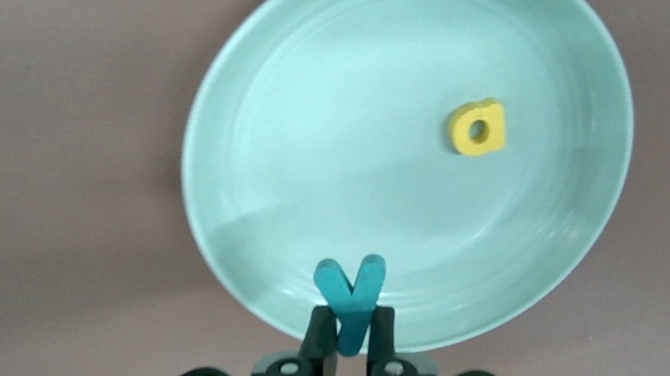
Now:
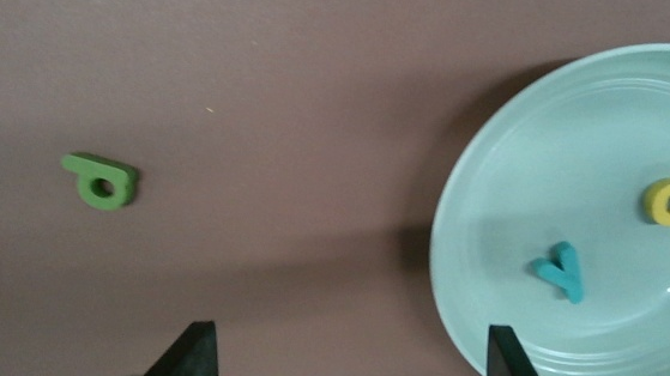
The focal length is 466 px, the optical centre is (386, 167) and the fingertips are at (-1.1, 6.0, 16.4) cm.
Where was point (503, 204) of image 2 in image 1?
[283, 143]
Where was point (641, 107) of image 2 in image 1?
[432, 20]
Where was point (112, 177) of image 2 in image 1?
out of view
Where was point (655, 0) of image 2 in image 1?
out of view
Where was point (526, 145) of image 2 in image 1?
[299, 73]
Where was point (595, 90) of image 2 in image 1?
[374, 1]
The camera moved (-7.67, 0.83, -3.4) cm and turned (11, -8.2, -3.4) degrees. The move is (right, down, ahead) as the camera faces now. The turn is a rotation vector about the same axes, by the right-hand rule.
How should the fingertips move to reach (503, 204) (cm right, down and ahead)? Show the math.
In image 1: (283, 143)
Lens distortion: small
Corrected for the turn = (283, 143) rotated by (-11, 8.2, 3.4) degrees = (350, 229)
Shift in x = 350 − 503 = -153 px
Pixels from centre = 350 − 386 = -36 px
Depth = (focal length × move right − pixels from centre × move ahead) / shift = (466 × (-7.67) − (-36) × (-3.4)) / (-153) = (-3574.22 − 122.4) / (-153) = -3696.62 / (-153) = 24.2 cm
Right of the camera = (x − centre x) × depth / focal length = (503 − 386) × 24.2 / 466 = 6.1 cm
Down from the camera = (y − centre y) × depth / focal length = (204 − 167) × 24.2 / 466 = 1.9 cm
From the fingertips = (right, down, depth) − fingertips = (6.1, 1.9, 24.2) − (-1.1, 6.0, 16.4) = (7.2, -4.1, 7.8) cm
Would closing now pinch that exact spot? no
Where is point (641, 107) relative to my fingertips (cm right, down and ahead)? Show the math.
In image 1: (432, 20)
Lens distortion: small
Corrected for the turn = (432, 20) rotated by (-11, 8.2, 3.4) degrees = (504, 116)
Shift in x = 504 − 641 = -137 px
Pixels from centre = 504 − 386 = 118 px
Depth = (focal length × move right − pixels from centre × move ahead) / shift = (466 × (-7.67) − 118 × (-3.4)) / (-137) = (-3574.22 − (-401.2)) / (-137) = -3173.02 / (-137) = 23.2 cm
Right of the camera ≈ 12.9 cm
Down from the camera ≈ -3.0 cm
From the fingertips = (right, down, depth) − fingertips = (12.9, -3.0, 23.2) − (-1.1, 6.0, 16.4) = (14.0, -9.0, 6.8) cm
Would closing now pinch that exact spot? no
